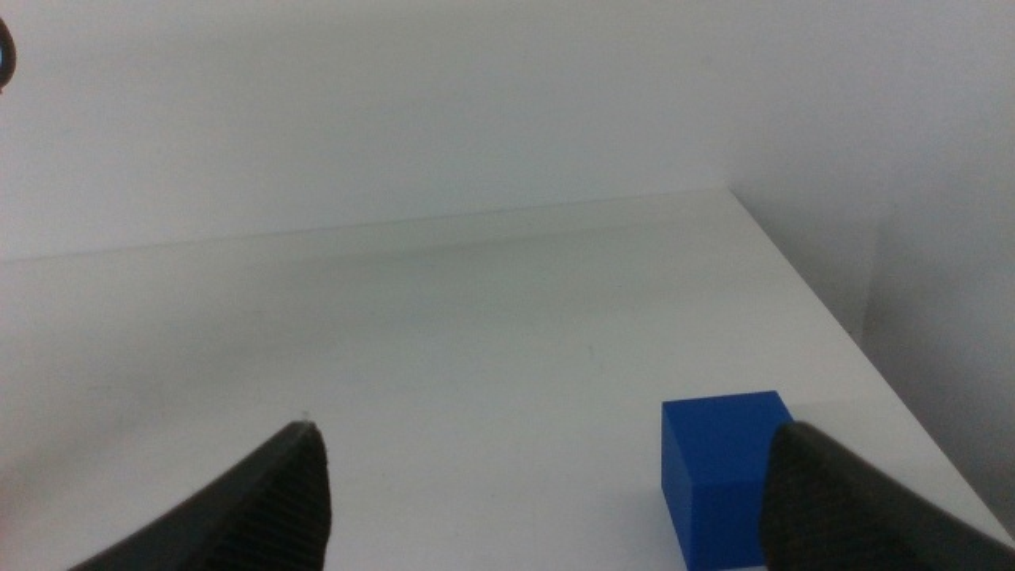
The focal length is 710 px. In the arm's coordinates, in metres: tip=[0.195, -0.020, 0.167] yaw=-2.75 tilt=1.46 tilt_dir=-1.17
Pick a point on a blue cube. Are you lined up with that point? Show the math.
Blue cube: pixel (725, 473)
Spot straight below the gripper: below the picture
Gap right in the picture ≈ 0.065 m
Gap up in the picture ≈ 0.118 m
Picture right, in the arm's axes = (cos(yaw), sin(yaw)) = (cos(-2.75), sin(-2.75)) = (-0.924, -0.382)
Picture up, in the arm's axes = (-sin(yaw), cos(yaw)) = (0.382, -0.924)
Move = gap right × picture right + gap up × picture up = 0.065 × (-0.924, -0.382) + 0.118 × (0.382, -0.924) = (-0.015, -0.134) m
Target = tip + move = (0.195, -0.020) + (-0.015, -0.134) = (0.180, -0.154) m
Distance to move = √((-0.015)² + (-0.134)²) = 0.135 m
Lined up (within 0.02 m)? 0.135 ≥ 0.02, so no
